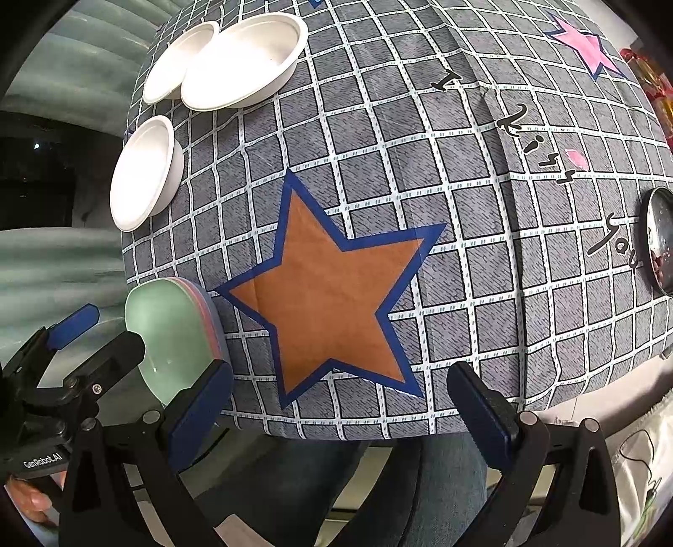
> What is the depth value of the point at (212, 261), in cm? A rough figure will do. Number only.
27
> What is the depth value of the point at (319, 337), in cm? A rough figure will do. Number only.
25
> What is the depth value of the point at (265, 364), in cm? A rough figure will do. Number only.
27
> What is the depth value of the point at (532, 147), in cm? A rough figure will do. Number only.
16
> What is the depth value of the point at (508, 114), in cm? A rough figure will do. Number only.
16
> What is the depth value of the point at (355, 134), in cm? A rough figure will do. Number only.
21
